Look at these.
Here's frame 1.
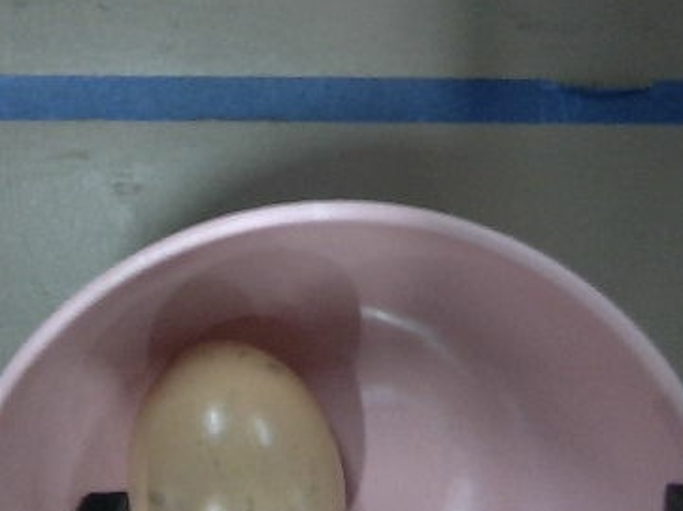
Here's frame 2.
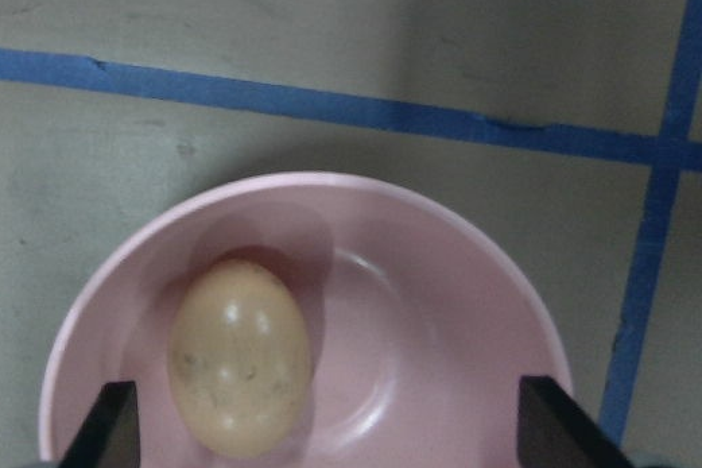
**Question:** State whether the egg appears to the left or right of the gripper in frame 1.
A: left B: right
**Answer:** A

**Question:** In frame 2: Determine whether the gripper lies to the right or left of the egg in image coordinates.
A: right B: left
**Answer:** A

